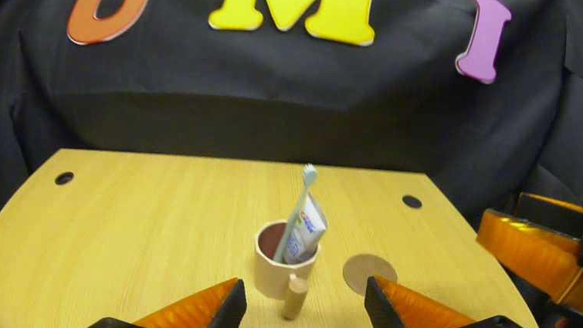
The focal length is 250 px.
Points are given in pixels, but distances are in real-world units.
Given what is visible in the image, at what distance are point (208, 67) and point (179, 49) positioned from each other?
84 mm

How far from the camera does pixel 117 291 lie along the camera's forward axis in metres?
0.246

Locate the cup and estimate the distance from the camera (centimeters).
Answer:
(274, 268), 26.8 centimeters

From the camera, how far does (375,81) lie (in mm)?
501

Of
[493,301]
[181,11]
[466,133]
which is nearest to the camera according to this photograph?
[493,301]

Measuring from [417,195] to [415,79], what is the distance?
0.338 m

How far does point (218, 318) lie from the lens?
90 millimetres

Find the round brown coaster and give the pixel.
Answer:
(368,271)

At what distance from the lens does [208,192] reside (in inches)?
18.94

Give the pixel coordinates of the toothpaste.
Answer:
[306, 234]

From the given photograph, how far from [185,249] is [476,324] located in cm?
39.0

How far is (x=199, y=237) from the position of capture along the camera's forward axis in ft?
1.241

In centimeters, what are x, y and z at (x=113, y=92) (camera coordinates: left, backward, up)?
(42.3, -45.2, 20.1)

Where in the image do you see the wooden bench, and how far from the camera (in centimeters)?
(127, 238), 33.9 centimeters

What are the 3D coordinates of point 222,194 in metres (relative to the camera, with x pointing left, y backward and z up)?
(0.141, -0.480, -0.069)

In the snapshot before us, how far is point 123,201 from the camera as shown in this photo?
413mm

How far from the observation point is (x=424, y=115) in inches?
21.85

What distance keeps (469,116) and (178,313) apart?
76.8 cm

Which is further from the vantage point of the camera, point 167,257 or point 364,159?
point 364,159

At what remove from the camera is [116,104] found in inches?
18.43
